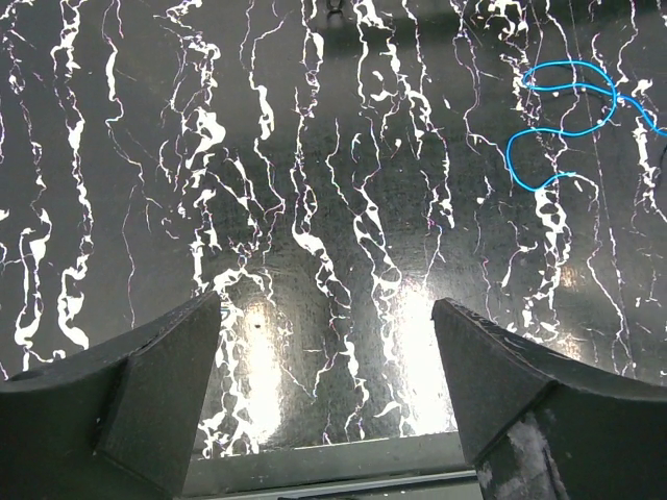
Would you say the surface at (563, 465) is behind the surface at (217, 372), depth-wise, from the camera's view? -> No.
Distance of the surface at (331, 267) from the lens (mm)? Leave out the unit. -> 358
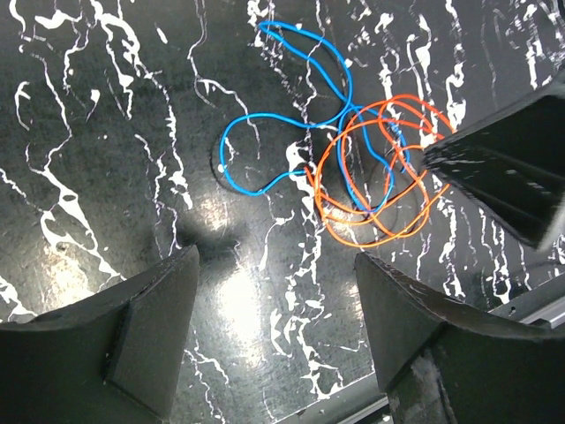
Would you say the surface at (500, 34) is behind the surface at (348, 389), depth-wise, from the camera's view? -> Yes.
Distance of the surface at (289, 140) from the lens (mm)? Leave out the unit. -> 260
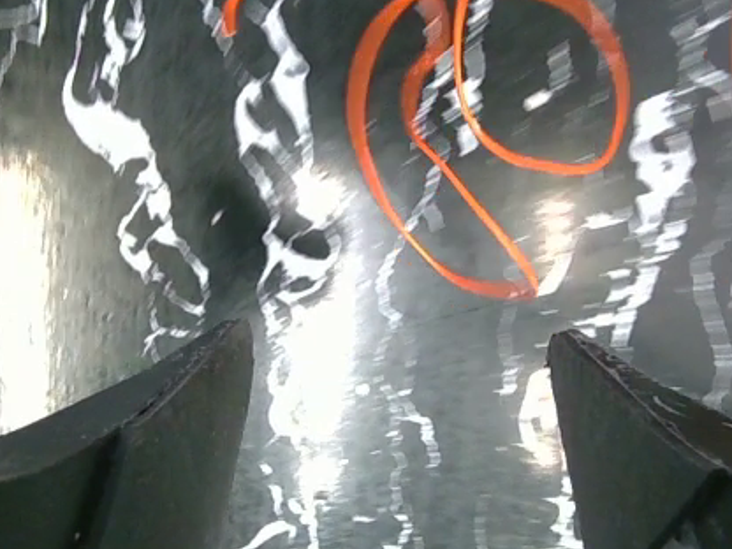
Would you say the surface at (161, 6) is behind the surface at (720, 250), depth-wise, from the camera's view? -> No.
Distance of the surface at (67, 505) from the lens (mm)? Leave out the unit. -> 68
